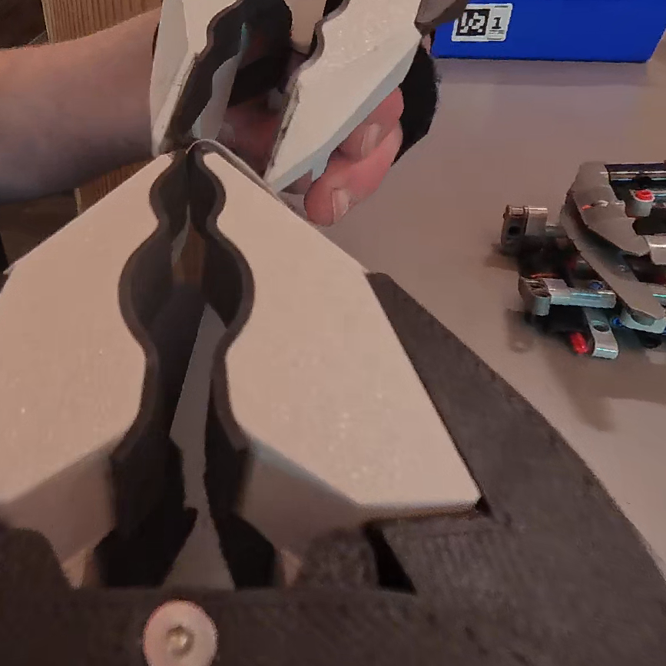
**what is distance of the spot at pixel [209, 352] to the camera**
256 mm

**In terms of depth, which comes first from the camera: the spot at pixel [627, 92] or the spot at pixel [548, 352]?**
the spot at pixel [548, 352]

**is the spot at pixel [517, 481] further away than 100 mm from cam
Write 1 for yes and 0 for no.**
0

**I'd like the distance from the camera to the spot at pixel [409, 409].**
81 mm

